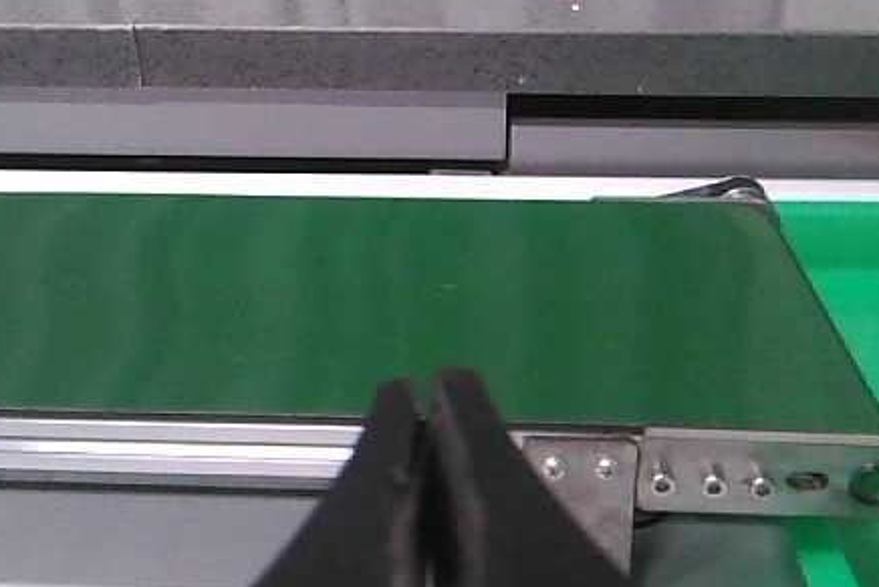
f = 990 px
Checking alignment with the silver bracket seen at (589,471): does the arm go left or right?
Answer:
right
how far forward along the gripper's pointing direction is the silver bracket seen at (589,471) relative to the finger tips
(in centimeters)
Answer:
15.2 cm
